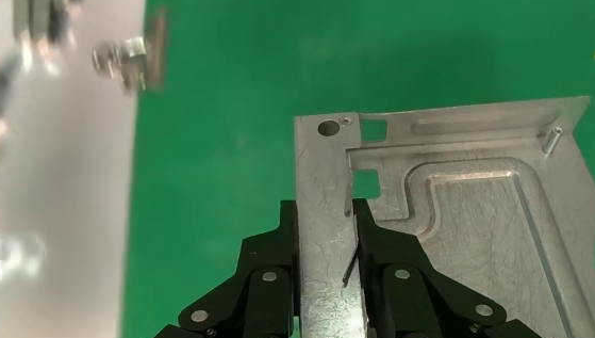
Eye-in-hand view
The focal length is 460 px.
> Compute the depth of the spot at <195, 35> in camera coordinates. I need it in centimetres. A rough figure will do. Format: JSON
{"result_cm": 37}
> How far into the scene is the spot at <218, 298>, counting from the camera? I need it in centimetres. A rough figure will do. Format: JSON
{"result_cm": 11}
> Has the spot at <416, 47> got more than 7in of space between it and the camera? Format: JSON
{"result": true}
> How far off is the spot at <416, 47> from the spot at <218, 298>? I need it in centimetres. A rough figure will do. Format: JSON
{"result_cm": 23}
